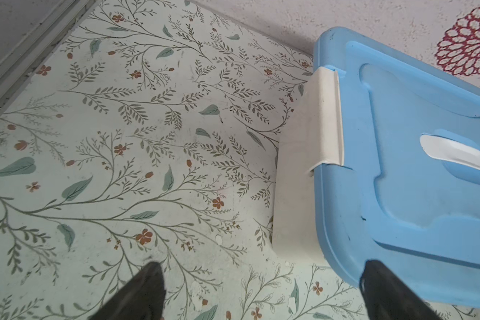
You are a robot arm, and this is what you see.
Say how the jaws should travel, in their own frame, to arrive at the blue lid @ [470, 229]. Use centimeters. right 17.7, down 7.4 and forward 9.0
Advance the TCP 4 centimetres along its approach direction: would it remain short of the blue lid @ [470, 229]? Yes
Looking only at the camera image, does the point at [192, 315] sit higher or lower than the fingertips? Lower
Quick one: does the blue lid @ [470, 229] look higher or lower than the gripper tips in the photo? Higher
